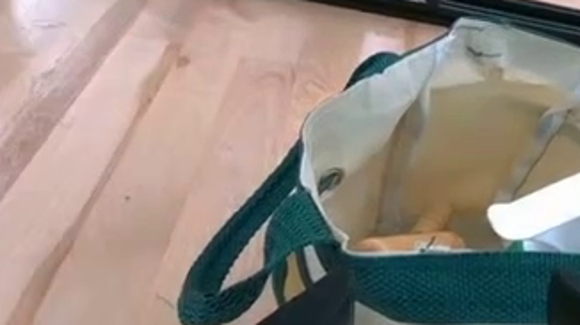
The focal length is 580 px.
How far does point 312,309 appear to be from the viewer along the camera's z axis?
85 mm

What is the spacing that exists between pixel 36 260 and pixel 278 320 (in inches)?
10.25

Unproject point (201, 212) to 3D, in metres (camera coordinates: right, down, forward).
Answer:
(-0.049, 0.029, 0.347)

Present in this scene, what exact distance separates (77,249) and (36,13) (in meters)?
0.26

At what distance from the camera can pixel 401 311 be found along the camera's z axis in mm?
147

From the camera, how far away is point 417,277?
0.14 meters

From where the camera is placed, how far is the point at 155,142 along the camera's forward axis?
39.2cm

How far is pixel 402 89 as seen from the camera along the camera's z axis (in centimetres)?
23.2

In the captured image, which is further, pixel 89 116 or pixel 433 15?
pixel 433 15

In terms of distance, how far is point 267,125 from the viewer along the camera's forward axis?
41.9cm

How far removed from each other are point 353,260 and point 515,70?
14.9 centimetres

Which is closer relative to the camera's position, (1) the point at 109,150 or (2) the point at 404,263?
(2) the point at 404,263

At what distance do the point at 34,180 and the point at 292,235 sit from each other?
0.25 meters

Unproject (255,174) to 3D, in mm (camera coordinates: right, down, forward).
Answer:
(-20, 8, 377)

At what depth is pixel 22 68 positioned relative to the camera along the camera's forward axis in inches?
17.38

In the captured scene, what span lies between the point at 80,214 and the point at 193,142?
3.44 inches

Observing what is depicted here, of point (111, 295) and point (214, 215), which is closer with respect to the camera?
point (111, 295)

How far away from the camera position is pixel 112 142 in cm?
38.8

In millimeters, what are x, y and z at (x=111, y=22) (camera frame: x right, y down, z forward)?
(-141, -113, 506)

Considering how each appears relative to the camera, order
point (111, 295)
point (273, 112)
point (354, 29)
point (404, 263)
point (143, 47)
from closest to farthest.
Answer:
point (404, 263) → point (111, 295) → point (273, 112) → point (143, 47) → point (354, 29)

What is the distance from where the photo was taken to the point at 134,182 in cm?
36.2

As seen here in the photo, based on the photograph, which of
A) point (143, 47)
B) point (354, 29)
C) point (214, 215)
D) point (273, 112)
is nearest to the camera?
point (214, 215)

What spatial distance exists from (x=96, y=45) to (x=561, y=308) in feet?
1.46
